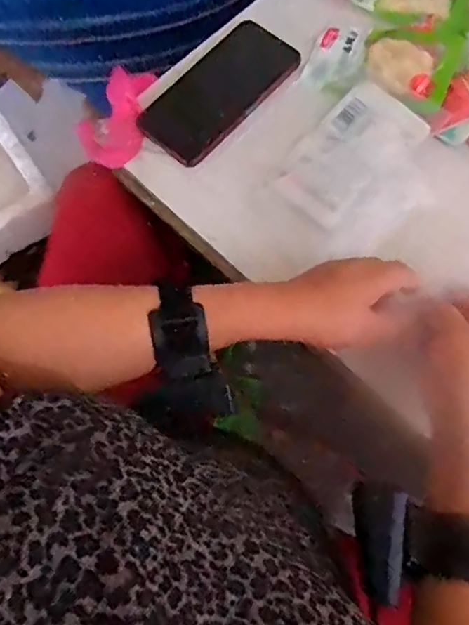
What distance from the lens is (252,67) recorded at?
502 mm

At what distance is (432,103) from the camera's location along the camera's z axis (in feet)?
1.517

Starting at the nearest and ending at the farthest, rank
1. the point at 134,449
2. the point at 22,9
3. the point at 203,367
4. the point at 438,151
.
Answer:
1. the point at 134,449
2. the point at 203,367
3. the point at 438,151
4. the point at 22,9

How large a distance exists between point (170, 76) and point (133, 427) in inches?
15.44

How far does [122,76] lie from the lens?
49.2 cm

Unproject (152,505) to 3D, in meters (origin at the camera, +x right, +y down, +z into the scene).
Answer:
(-0.033, 0.079, 0.214)

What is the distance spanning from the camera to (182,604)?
0.187m

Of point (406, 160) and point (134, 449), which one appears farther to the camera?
point (406, 160)

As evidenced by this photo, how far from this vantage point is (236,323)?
34.7 centimetres

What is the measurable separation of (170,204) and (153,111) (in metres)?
0.096

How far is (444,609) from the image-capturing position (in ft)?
0.960

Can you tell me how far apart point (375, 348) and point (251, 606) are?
20.0 cm

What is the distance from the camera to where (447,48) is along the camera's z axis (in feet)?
1.537

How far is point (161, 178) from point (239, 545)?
345mm

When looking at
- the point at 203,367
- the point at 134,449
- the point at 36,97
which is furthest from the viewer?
the point at 36,97

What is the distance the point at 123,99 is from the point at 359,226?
26.1 cm

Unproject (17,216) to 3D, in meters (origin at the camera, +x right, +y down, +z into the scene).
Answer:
(-0.244, -0.108, 0.589)

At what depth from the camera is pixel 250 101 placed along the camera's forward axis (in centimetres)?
49.4

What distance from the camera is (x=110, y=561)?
0.184 metres

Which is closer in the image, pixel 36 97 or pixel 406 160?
pixel 406 160

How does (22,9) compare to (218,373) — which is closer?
(218,373)

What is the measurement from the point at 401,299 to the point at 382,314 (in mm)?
19

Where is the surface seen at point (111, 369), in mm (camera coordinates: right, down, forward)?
(-78, 37, 335)
